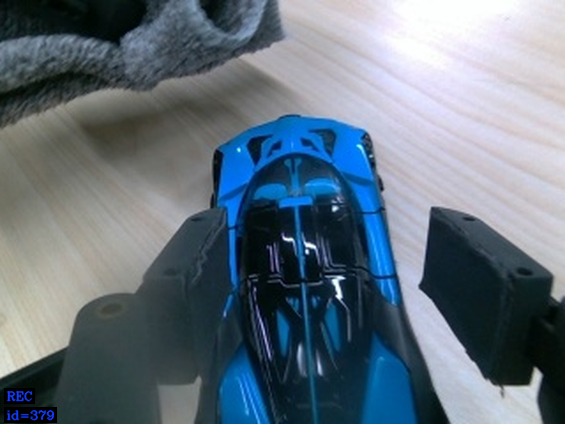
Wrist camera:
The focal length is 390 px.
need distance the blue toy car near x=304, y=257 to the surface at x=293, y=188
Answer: I'd say 34 millimetres.
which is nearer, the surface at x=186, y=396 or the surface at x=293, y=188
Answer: The surface at x=186, y=396, by the look of it.
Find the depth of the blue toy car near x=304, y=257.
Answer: Its depth is about 120 millimetres.
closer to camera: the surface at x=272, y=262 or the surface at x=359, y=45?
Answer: It looks like the surface at x=272, y=262 is nearer.
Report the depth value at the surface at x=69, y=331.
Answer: Around 153 millimetres.
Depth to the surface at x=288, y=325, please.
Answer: Around 111 millimetres.
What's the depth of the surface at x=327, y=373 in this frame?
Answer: It's 104 millimetres away.
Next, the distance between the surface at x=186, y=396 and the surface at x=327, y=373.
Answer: About 43 millimetres apart.
